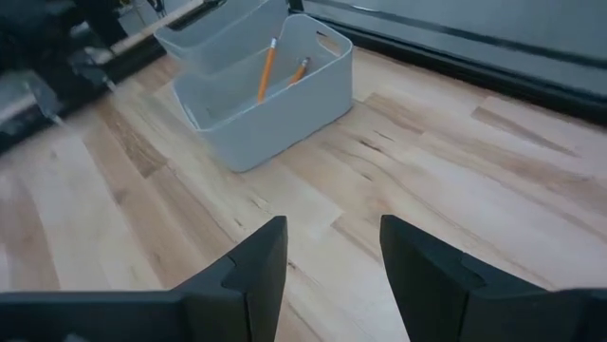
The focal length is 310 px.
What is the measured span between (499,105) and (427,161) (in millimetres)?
112

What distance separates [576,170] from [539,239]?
83 mm

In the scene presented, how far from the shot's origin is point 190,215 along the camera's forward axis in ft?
1.14

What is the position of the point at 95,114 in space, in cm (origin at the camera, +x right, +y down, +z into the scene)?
(-36.6, -10.1, 53.3)

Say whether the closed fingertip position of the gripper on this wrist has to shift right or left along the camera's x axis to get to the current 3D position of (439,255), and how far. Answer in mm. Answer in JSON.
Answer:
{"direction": "right", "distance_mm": 22}

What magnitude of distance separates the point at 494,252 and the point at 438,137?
0.13 m

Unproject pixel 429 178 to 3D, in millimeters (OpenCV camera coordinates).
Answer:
(122, 5, 305)

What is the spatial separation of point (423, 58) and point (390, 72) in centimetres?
4.5

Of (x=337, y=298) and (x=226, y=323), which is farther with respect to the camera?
(x=337, y=298)

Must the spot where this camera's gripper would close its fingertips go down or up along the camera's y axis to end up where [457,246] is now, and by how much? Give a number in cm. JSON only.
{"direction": "down", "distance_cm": 4.4}

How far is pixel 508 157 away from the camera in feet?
0.98

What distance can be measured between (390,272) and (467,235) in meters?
0.20

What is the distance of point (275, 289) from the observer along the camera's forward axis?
8.4cm

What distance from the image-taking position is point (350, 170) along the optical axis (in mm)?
333

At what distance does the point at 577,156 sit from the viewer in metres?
0.28

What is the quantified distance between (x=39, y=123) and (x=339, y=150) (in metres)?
0.53

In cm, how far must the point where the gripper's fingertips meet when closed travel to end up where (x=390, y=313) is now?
16.8

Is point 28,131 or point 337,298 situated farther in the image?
point 28,131

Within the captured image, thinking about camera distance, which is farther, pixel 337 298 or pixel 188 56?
pixel 188 56

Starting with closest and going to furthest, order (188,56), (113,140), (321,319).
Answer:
(321,319)
(188,56)
(113,140)

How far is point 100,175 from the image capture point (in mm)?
427

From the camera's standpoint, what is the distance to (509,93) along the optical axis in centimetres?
34.4

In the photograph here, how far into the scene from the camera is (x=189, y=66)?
47.1cm

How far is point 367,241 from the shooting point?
280 mm

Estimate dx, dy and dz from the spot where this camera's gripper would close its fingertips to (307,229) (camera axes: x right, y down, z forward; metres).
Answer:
(-0.008, 0.037, 0.192)

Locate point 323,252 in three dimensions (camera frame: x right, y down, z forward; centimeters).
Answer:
(1.7, 7.3, 28.3)

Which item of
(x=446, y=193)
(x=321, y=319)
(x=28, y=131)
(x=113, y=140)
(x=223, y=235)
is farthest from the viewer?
(x=28, y=131)
